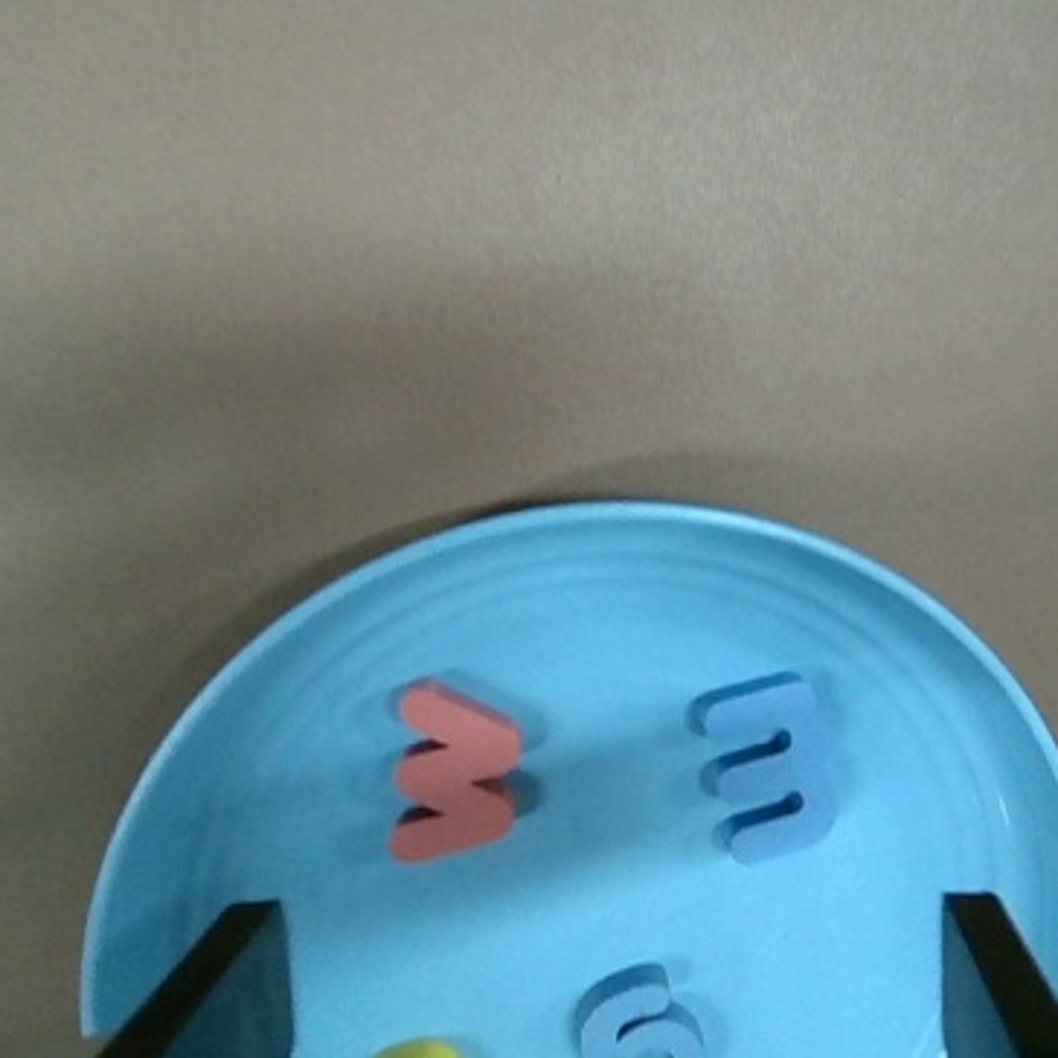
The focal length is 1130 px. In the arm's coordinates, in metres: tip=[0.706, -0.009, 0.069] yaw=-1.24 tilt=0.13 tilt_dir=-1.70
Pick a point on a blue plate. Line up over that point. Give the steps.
Blue plate: pixel (585, 617)
Spot straight below the gripper: (595, 741)
Error right in the picture ≈ -0.001 m
Error up in the picture ≈ 0.027 m
Picture right, in the arm's axes = (cos(yaw), sin(yaw)) = (cos(-1.24), sin(-1.24)) = (0.325, -0.946)
Picture up, in the arm's axes = (-sin(yaw), cos(yaw)) = (0.946, 0.325)
Move = error right × picture right + error up × picture up = -0.001 × (0.325, -0.946) + 0.027 × (0.946, 0.325) = (0.025, 0.010) m
Target = tip + move = (0.706, -0.009) + (0.025, 0.010) = (0.731, 0.001) m
Distance to move = √(0.025² + 0.010²) = 0.027 m
Lined up already (within 0.02 m)? 0.027 ≥ 0.02, so no
